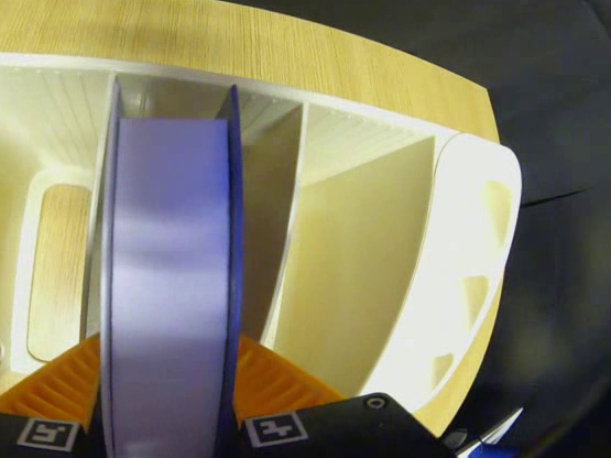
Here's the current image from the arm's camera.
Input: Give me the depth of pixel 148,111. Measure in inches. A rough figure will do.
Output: 5 inches.
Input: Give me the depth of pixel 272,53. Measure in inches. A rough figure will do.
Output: 13 inches.
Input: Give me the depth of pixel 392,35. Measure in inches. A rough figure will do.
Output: 15 inches.
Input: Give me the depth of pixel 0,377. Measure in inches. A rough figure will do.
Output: 8 inches.
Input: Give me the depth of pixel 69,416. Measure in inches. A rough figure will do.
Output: 3 inches.
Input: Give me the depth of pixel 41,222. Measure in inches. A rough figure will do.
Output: 9 inches.
